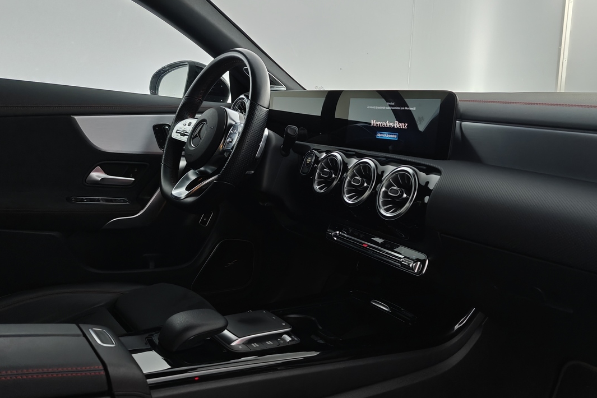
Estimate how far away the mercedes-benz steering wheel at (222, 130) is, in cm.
111.3
